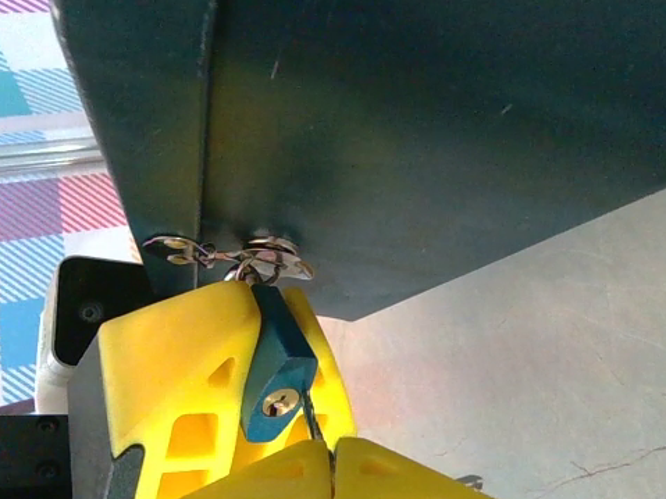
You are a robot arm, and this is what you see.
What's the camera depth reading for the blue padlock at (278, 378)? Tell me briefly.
Somewhere near 10.8 cm.

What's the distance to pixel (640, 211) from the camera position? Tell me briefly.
About 12.9 cm.

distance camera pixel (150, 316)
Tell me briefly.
Roughly 11.9 cm.

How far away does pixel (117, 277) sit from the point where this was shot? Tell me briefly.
Estimated at 19.3 cm.

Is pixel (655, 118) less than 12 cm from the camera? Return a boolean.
true

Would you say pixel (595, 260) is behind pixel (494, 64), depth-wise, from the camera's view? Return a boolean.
true

